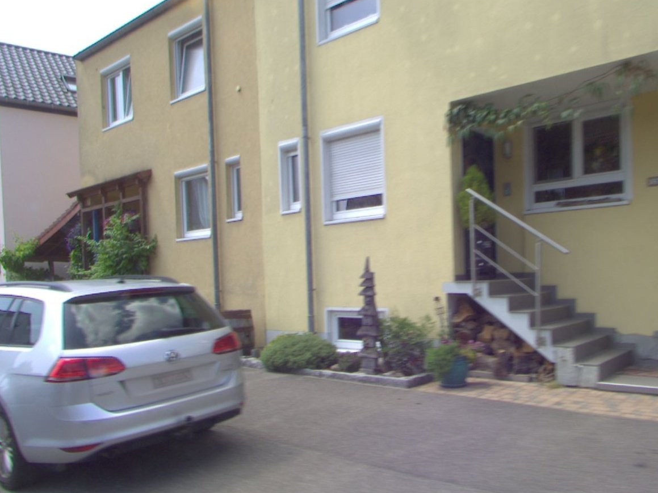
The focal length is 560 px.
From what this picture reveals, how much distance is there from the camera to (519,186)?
8195 millimetres

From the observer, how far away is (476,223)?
712 centimetres

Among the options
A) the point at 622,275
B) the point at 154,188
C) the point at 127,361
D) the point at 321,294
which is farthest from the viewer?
the point at 154,188

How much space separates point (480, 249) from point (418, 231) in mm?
972

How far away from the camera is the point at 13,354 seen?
418 cm

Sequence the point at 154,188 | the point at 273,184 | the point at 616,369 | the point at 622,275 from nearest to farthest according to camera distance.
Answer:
the point at 616,369 < the point at 622,275 < the point at 273,184 < the point at 154,188

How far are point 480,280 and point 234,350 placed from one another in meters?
3.75

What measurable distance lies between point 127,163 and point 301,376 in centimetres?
777

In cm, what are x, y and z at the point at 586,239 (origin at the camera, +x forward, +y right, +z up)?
(742, 355, 10)

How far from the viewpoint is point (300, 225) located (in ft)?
30.7

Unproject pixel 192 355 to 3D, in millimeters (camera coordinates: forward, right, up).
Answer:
(4297, -1030, -799)

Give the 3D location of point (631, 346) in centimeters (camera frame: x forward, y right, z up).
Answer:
(695, 398, -125)

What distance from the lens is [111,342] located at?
13.2 ft

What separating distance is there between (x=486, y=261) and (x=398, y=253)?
1478mm

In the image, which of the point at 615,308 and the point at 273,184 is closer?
the point at 615,308

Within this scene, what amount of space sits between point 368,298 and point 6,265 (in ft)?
46.8

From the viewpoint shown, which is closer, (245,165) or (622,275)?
(622,275)

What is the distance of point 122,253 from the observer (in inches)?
485

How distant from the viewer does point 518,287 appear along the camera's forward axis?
7510 millimetres

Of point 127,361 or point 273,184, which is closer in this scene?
point 127,361

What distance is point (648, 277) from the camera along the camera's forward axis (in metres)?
6.85

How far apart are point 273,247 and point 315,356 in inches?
98.7

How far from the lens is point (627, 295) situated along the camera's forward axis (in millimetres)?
7021
